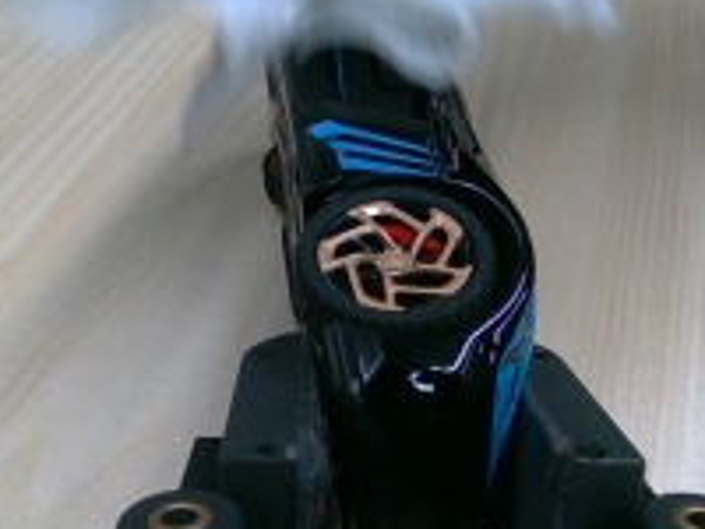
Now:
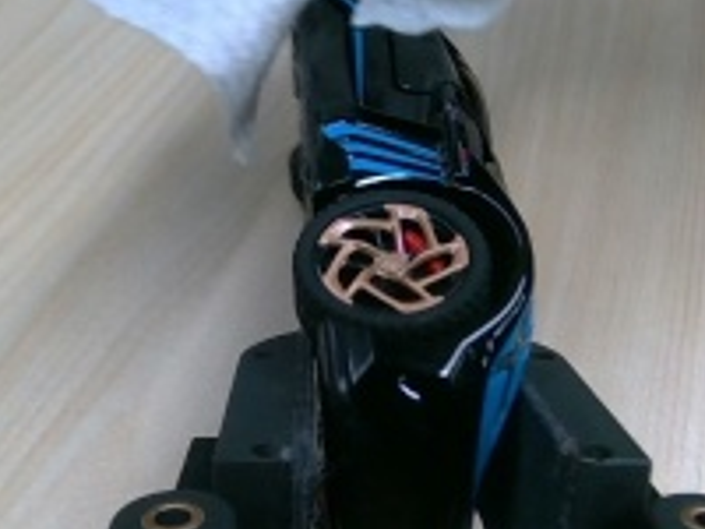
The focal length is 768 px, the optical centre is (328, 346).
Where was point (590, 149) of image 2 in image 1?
[519, 162]
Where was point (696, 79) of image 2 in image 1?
[630, 88]
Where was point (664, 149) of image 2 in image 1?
[594, 161]
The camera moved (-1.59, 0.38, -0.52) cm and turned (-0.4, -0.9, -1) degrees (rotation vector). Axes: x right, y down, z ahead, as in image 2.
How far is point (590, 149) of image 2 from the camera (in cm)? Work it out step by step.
In image 1: (519, 162)
Lens distortion: small
Corrected for the turn = (519, 162) rotated by (0.4, 0.9, 1) degrees = (535, 159)
Disparity in x = 535 - 590 = -55 px
Pixels from centre = 535 - 328 = 207 px
Depth = (focal length * move right - pixels from centre * move ahead) / disparity = (768 * (-1.59) - 207 * (-0.52)) / (-55) = (-1221.12 - (-107.64)) / (-55) = -1113.48 / (-55) = 20.2 cm
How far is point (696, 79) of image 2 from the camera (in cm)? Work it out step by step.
In image 1: (630, 88)
Lens distortion: small
Corrected for the turn = (630, 88) rotated by (0.4, 0.9, 1) degrees = (649, 86)
Disparity in x = 649 - 696 = -47 px
Pixels from centre = 649 - 328 = 321 px
Depth = (focal length * move right - pixels from centre * move ahead) / disparity = (768 * (-1.59) - 321 * (-0.52)) / (-47) = (-1221.12 - (-166.92)) / (-47) = -1054.2 / (-47) = 22.4 cm
